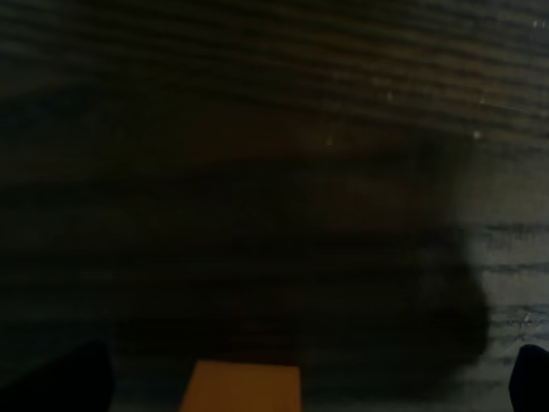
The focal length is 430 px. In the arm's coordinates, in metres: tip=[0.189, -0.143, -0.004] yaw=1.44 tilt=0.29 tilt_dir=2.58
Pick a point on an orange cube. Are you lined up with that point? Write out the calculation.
Orange cube: pixel (235, 403)
Spot straight below the gripper: (304, 351)
Error right in the image ≈ -0.016 m
Error up in the image ≈ -0.006 m
Image right, in the arm's axes = (cos(yaw), sin(yaw)) = (cos(1.44), sin(1.44)) = (0.130, 0.991)
Image up, in the arm's axes = (-sin(yaw), cos(yaw)) = (-0.991, 0.130)
Move = error right × image right + error up × image up = -0.016 × (0.130, 0.991) + (-0.006) × (-0.991, 0.130) = (0.004, -0.017) m
Goal = tip + move = (0.189, -0.143) + (0.004, -0.017) = (0.193, -0.160) m
Distance to move = √(0.004² + (-0.017)²) = 0.017 m
Lined up (within 0.02 m)? 0.017 < 0.02, so yes
